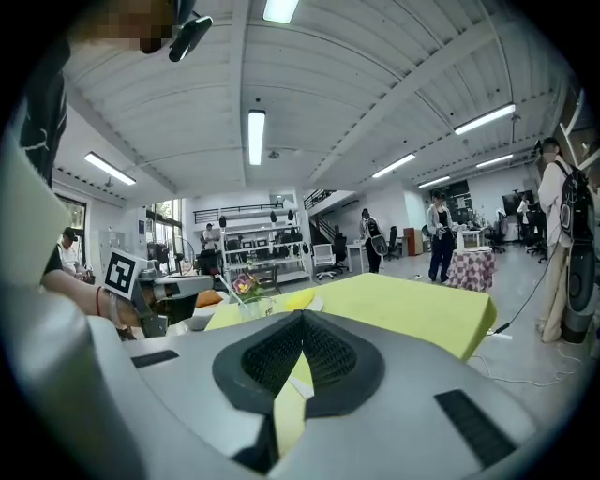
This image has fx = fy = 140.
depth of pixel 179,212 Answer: 6.42 metres
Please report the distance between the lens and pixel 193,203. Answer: 6.65 metres
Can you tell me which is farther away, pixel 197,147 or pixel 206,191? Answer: pixel 206,191
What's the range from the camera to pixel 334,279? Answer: 3.45 metres
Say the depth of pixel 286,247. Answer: 3.56 metres
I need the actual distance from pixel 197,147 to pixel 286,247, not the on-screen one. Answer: 2.89 metres
